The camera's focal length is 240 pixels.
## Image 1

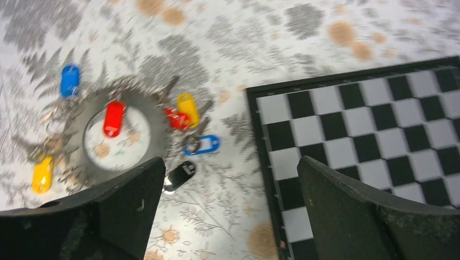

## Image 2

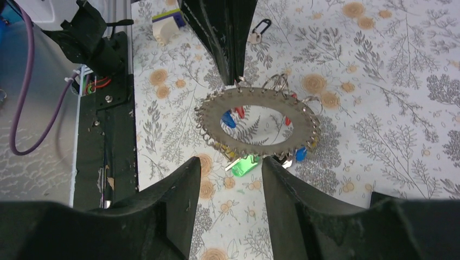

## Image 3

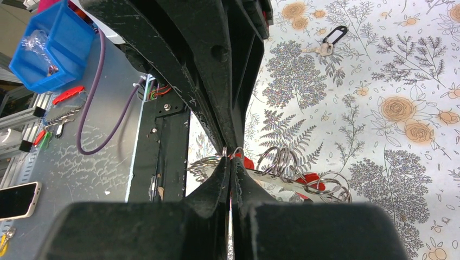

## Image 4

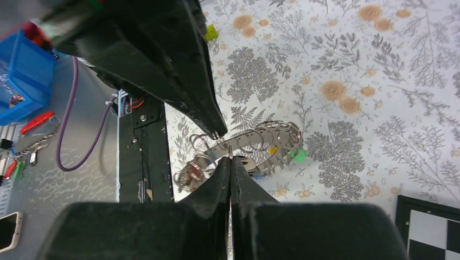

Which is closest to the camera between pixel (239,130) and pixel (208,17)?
pixel (239,130)
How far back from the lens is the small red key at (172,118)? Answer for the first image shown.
0.311m
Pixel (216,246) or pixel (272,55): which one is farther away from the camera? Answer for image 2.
pixel (272,55)
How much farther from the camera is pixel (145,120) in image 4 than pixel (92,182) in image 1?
0.236m
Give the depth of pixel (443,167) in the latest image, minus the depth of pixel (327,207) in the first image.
0.215m
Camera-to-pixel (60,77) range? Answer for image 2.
0.540m
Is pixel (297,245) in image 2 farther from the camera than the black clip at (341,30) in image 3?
no
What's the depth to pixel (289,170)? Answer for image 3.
0.346m
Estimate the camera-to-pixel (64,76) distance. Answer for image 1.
0.311m
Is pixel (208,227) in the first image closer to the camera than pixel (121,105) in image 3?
yes
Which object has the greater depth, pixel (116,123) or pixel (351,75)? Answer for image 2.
pixel (116,123)
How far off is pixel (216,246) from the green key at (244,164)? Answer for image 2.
0.125m
